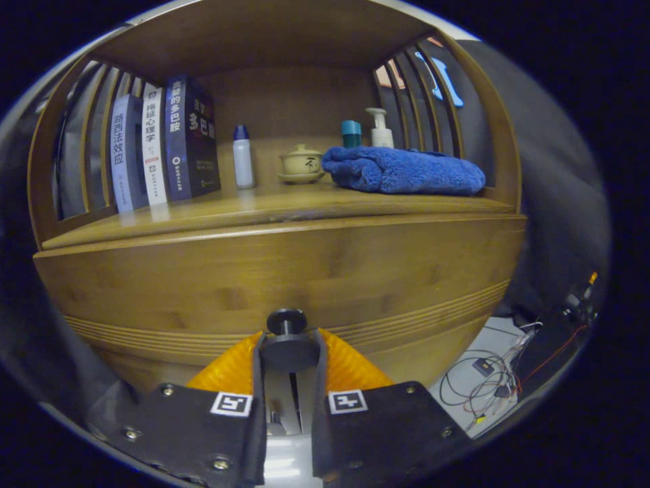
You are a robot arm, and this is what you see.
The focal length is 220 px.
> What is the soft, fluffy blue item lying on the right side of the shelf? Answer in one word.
Towel
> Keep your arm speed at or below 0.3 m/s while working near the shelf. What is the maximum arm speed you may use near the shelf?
0.3 m/s
> What's the straight distance from the pump bottle @ 380,129 over to the folded blue towel @ 403,171 in millimetres? Leave out the unit.
276
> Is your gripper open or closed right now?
Slightly open, nearly closed
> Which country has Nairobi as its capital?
Nairobi is the capital of Kenya.
> How far away does the folded blue towel @ 403,171 sit from the point where this was shot in millimetres? Leave out the unit.
181
> How much distance separates the camera from the blue cap @ 241,133 in millimetres? Leave out the unit.
323
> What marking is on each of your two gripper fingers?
Each finger has a square black-and-white fiducial marker on it.
